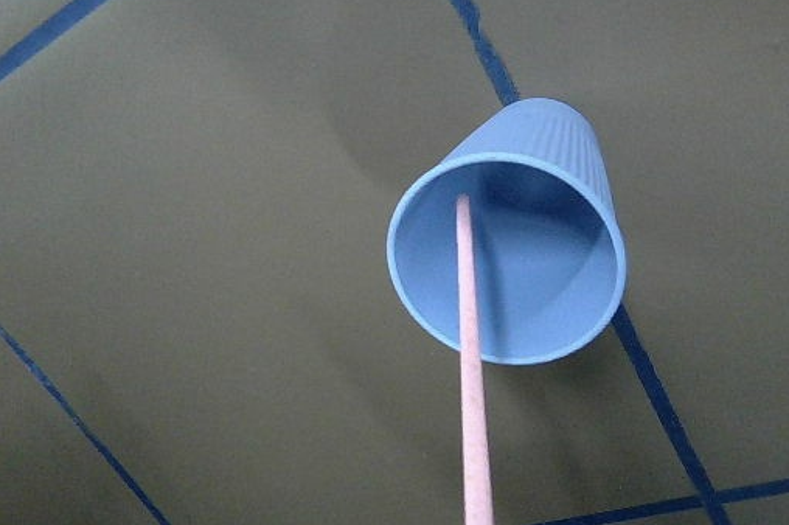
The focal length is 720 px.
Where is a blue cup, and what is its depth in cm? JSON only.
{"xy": [547, 210], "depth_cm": 33.3}
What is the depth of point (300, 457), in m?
0.48
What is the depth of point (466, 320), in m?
0.22
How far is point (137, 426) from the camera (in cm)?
51.1
